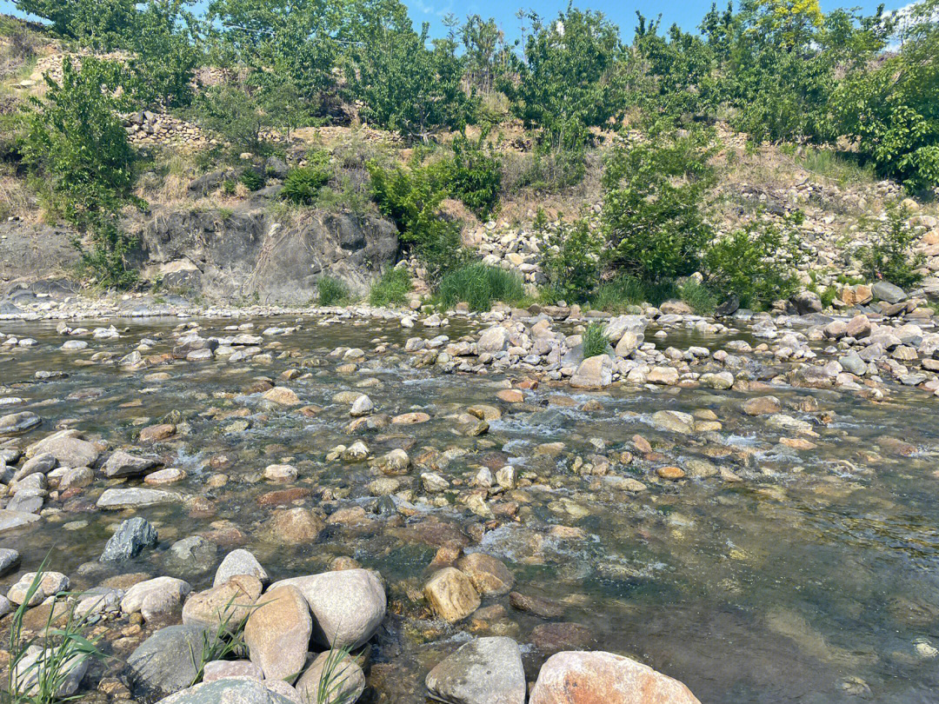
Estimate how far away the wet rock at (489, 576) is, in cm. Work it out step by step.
Edges: (470, 553), (504, 594)
Physical size ≈ 26.9 cm
Apparent size = √((504 - 470)² + (594 - 553)²) = 53 px
Focal length ≈ 570 px
Distance from the camera = focal length × physical size / apparent size = 570 × 26.9 / 53 = 289.3 cm
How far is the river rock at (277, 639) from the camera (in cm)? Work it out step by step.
Edges: (290, 585), (290, 682)
Physical size ≈ 37.6 cm
Apparent size = 682 - 585 = 97 px
Distance from the camera = focal length × physical size / apparent size = 570 × 37.6 / 97 = 220.9 cm
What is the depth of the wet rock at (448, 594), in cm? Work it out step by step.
Edges: (437, 571), (464, 618)
Physical size ≈ 25.6 cm
Apparent size = √((464 - 437)² + (618 - 571)²) = 54 px
Distance from the camera = focal length × physical size / apparent size = 570 × 25.6 / 54 = 270.2 cm
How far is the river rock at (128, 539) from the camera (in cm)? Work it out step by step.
Edges: (99, 559), (154, 528)
Physical size ≈ 34.5 cm
Apparent size = √((154 - 99)² + (559 - 528)²) = 63 px
Distance from the camera = focal length × physical size / apparent size = 570 × 34.5 / 63 = 312.1 cm
